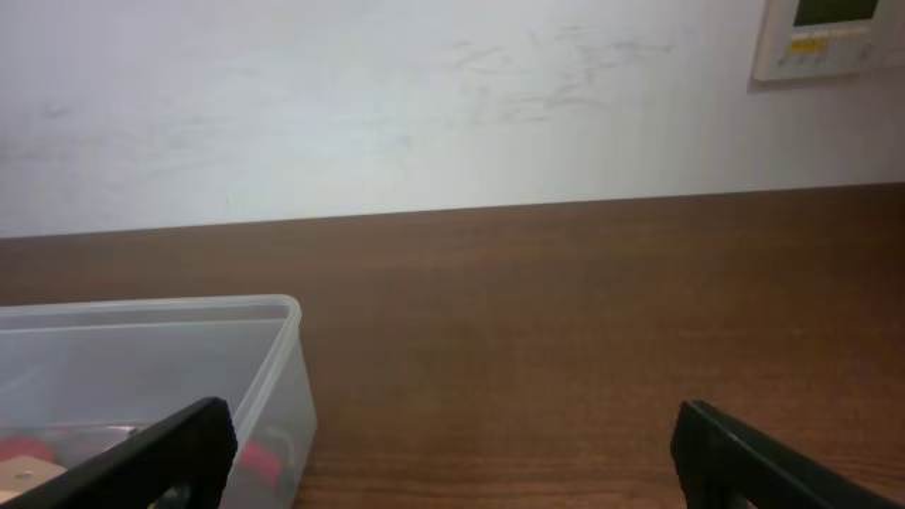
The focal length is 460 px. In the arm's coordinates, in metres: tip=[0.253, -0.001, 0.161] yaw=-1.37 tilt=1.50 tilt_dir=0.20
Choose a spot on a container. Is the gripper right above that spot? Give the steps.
Container: pixel (108, 362)
Spot straight below the gripper: below the picture
Error right in the picture: about -0.243 m
Error up in the picture: about 0.168 m
Picture right, in the arm's axes = (cos(yaw), sin(yaw)) = (cos(-1.37), sin(-1.37)) = (0.199, -0.980)
Picture up, in the arm's axes = (-sin(yaw), cos(yaw)) = (0.980, 0.199)
Move = error right * picture right + error up * picture up = -0.243 * (0.199, -0.980) + 0.168 * (0.980, 0.199) = (0.116, 0.272) m
New position = tip + move = (0.253, -0.001) + (0.116, 0.272) = (0.369, 0.271) m
Length of the move = sqrt(0.116^2 + 0.272^2) = 0.296 m
Lined up (within 0.02 m)? 0.296 >= 0.02, so no
